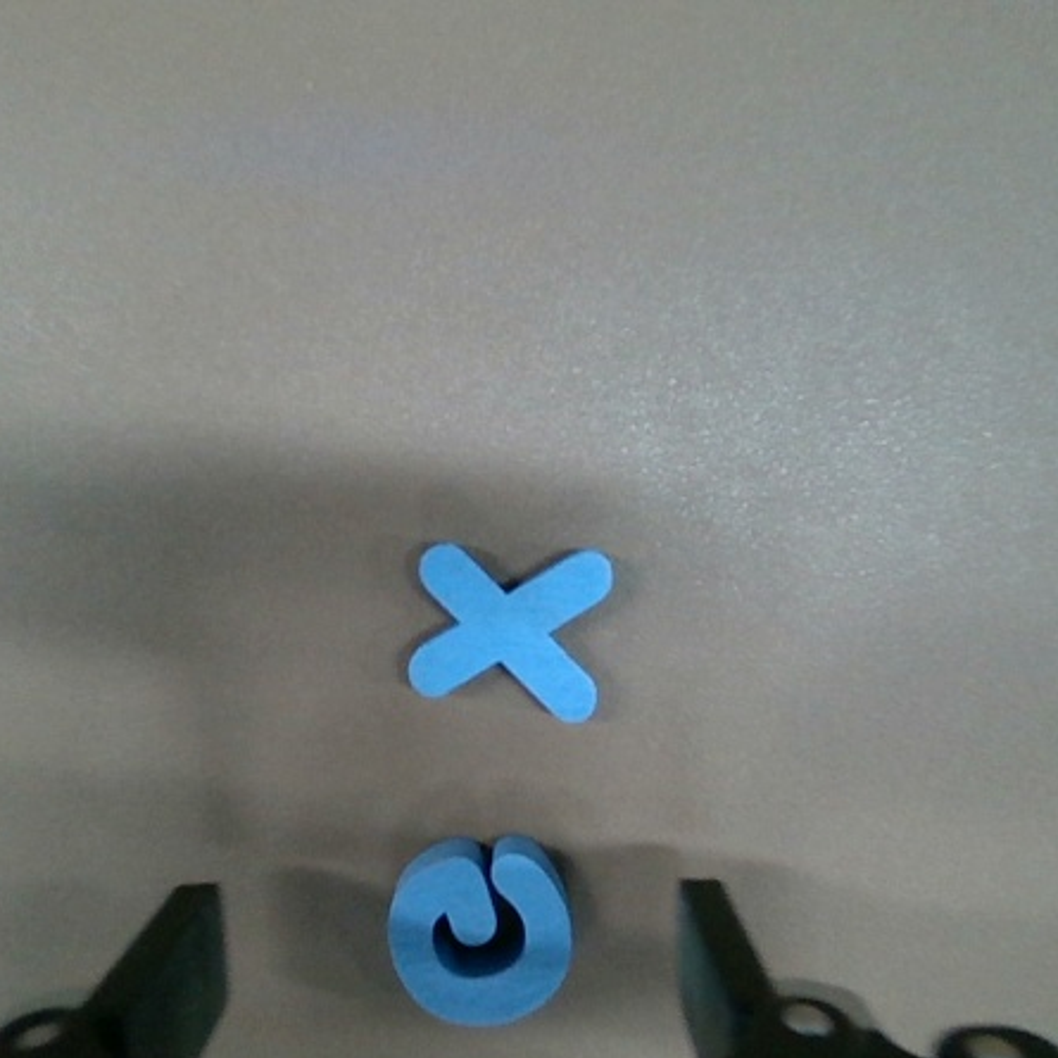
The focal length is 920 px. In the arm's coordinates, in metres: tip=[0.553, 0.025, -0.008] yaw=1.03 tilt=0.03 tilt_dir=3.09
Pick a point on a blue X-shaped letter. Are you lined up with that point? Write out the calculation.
Blue X-shaped letter: pixel (502, 628)
Spot straight below the gripper: (450, 909)
Gap right in the image ≈ 0.011 m
Gap up in the image ≈ 0.052 m
Image right, in the arm's axes = (cos(yaw), sin(yaw)) = (cos(1.03), sin(1.03)) = (0.515, 0.857)
Image up, in the arm's axes = (-sin(yaw), cos(yaw)) = (-0.857, 0.515)
Move = gap right * image right + gap up * image up = 0.011 * (0.515, 0.857) + 0.052 * (-0.857, 0.515) = (-0.039, 0.036) m
Goal = tip + move = (0.553, 0.025) + (-0.039, 0.036) = (0.514, 0.061) m
Length of the move = sqrt((-0.039)^2 + 0.036^2) = 0.053 m
Lined up (within 0.02 m)? 0.053 >= 0.02, so no
